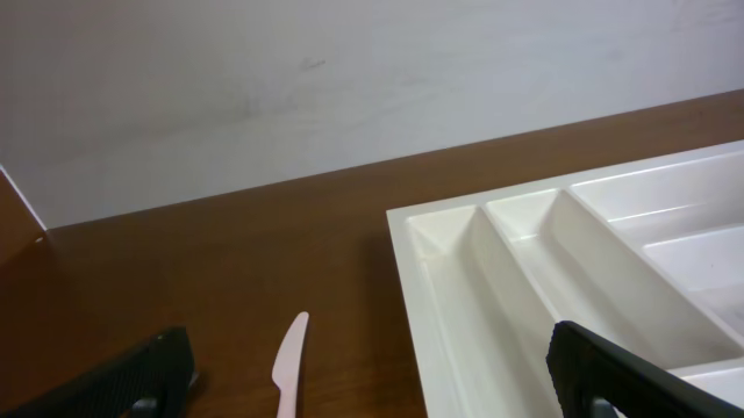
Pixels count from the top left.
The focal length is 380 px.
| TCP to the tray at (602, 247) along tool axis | 8 inches. |
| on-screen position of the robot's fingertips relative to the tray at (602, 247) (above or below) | Below. |
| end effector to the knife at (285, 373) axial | 6 inches. |
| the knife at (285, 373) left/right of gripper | Left. |
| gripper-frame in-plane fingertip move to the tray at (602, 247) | Right: 8 inches, down: 4 inches. |
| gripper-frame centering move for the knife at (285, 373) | Left: 3 inches, down: 7 inches. |
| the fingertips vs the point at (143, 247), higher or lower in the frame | Lower. |
